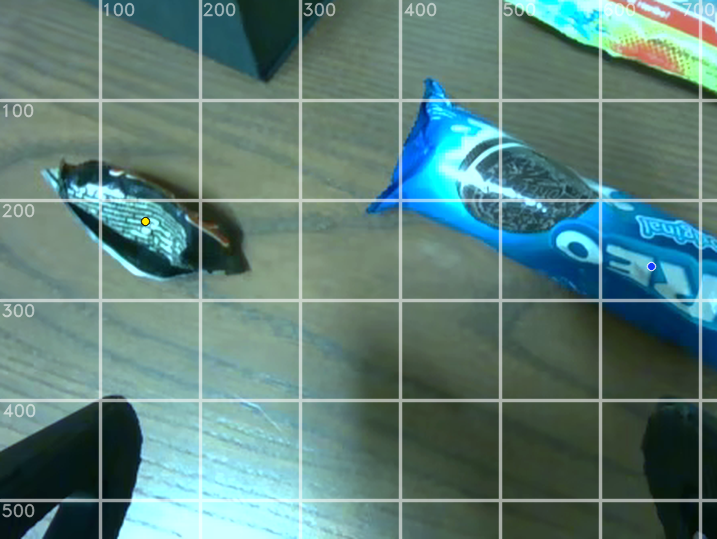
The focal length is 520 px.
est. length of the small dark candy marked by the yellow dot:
85 mm
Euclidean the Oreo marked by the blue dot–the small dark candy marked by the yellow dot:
177 mm
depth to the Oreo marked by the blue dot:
168 mm
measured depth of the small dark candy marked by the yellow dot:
191 mm
